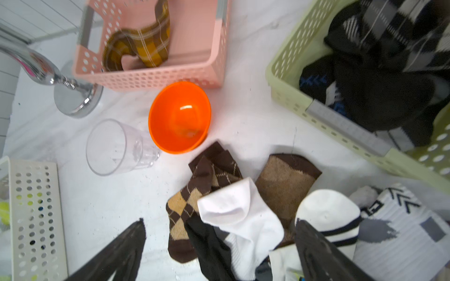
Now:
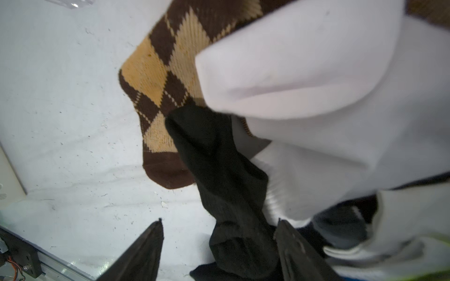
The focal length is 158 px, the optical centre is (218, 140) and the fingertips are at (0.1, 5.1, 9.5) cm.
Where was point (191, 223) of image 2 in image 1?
out of view
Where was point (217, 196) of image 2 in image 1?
[207, 261]
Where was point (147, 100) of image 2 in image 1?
[175, 213]
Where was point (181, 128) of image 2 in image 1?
[191, 227]
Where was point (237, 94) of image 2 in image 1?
[211, 215]
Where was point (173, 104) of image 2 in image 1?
[187, 214]
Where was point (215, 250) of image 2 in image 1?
out of view
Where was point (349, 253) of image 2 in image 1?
out of view
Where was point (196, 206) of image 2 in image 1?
[197, 275]
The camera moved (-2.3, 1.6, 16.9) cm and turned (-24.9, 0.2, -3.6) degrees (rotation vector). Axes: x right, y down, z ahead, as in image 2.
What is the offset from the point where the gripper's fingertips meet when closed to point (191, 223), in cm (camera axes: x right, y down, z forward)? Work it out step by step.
In image 1: out of view, so can't triangulate
Estimated depth ≈ 16.9 cm
Right of the camera ≈ -2.9 cm
Down from the camera ≈ 8.4 cm
From the fingertips = (right, down, depth) − fingertips = (-2.9, 8.4, 16.9) − (0.1, 5.1, 9.5) = (-3.0, 3.3, 7.4) cm
Between the fingers? no
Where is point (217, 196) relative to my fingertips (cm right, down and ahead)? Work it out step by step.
In image 1: (207, 261)
Lens distortion: small, but non-square pixels can throw off triangulation
Estimated depth ≈ 10.6 cm
Right of the camera ≈ -0.1 cm
Down from the camera ≈ 3.5 cm
From the fingertips = (right, down, depth) − fingertips = (-0.1, 3.5, 10.6) − (0.1, 5.1, 9.5) = (-0.2, -1.6, 1.1) cm
Between the fingers? no
